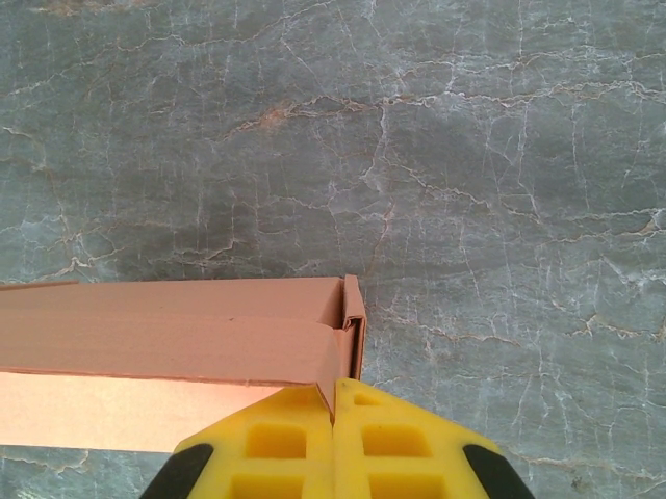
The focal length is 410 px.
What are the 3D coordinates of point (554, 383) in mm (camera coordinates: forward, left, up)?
(194, -104, -66)

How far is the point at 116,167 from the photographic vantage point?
0.808ft

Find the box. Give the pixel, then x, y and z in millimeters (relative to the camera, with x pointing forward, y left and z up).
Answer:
(155,333), at (98, 44, -21)

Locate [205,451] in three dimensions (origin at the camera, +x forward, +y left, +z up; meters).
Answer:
(0.062, 0.020, -0.031)

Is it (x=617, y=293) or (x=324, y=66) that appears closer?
(x=617, y=293)

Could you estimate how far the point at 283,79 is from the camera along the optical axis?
227 mm

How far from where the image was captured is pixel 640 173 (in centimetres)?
19.0

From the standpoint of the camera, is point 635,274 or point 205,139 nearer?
point 635,274

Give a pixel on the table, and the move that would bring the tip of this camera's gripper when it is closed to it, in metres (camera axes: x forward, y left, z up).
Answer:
[416, 135], offset (0.118, -0.041, 0.093)

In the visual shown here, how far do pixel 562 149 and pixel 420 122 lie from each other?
0.070 metres

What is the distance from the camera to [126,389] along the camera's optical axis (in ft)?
0.313

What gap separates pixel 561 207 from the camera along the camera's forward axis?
0.196 meters

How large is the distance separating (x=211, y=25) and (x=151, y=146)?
0.079 m

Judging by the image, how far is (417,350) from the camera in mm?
207

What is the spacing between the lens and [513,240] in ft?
0.657

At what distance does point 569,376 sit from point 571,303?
35mm

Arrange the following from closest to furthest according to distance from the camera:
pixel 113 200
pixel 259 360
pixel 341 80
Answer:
pixel 259 360, pixel 341 80, pixel 113 200

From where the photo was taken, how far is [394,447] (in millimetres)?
73

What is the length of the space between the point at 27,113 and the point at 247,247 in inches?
6.95
